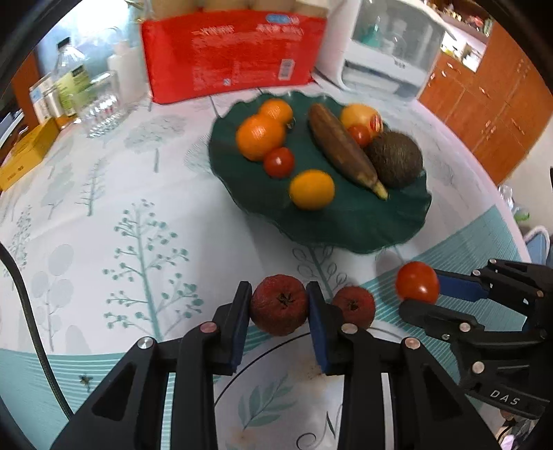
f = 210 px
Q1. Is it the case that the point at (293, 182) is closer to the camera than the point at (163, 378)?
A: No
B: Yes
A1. A

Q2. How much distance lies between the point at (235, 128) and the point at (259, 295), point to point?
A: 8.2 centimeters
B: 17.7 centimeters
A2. B

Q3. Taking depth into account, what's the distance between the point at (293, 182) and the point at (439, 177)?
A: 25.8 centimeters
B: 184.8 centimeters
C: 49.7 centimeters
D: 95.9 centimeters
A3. A

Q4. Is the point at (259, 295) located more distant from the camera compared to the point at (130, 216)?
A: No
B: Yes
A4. A

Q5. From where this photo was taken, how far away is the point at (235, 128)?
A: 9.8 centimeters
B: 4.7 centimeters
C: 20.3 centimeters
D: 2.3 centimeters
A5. C

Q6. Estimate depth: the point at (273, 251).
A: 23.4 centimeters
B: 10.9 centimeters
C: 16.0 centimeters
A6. C

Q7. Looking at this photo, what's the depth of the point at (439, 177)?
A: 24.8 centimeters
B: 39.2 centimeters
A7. A

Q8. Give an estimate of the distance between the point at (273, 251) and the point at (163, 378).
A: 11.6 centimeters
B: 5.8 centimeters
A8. A

